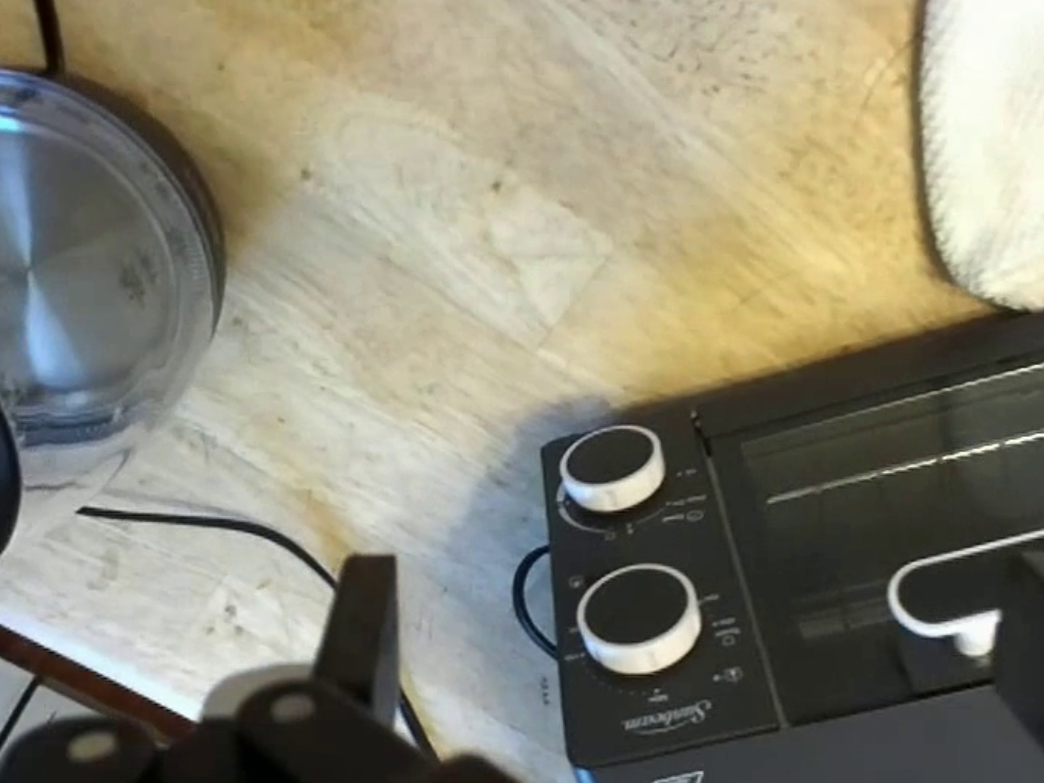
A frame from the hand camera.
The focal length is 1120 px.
is the bottom knob at [614, 466] thinner than 6 cm across
True or false? True.
Please tell me the depth of the top knob at [638, 620] as seen from the camera. (in cm) In this image, the depth of the top knob at [638, 620] is roughly 40.9 cm.
